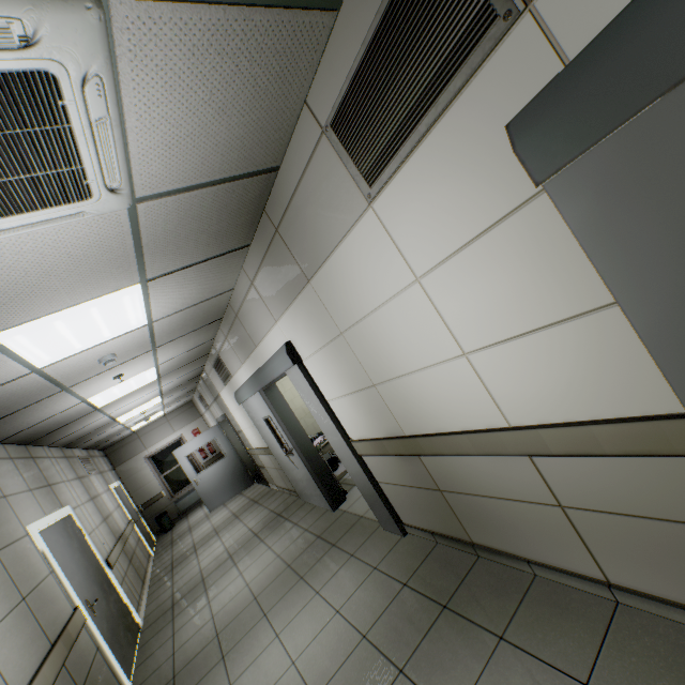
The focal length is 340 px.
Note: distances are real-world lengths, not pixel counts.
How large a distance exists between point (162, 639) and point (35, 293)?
4.92 m

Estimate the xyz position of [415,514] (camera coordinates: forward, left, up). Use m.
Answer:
(3.29, -0.71, -1.65)

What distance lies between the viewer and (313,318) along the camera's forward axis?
9.94ft

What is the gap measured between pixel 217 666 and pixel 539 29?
5.12m

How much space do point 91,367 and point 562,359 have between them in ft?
14.3

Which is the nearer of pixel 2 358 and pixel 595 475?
pixel 595 475

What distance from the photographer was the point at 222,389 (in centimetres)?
748

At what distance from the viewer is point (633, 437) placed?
1402 mm

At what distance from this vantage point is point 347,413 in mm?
3398

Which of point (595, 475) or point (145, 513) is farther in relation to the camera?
point (145, 513)

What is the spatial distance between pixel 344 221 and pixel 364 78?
2.41ft

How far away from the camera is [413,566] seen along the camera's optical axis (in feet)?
10.1

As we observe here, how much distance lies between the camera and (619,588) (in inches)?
73.4

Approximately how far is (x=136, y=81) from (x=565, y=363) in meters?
2.10

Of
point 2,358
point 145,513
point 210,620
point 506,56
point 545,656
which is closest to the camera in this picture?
point 506,56

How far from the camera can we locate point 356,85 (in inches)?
64.7

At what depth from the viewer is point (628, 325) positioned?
4.18 ft

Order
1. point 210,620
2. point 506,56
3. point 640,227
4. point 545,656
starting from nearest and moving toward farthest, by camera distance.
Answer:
point 640,227 < point 506,56 < point 545,656 < point 210,620

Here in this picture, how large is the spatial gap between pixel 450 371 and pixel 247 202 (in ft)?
6.15

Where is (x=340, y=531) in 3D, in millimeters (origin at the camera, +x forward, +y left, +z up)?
(4441, 21, -2450)

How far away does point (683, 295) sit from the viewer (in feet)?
3.49

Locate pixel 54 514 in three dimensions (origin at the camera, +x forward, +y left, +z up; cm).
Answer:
(462, 390, -232)
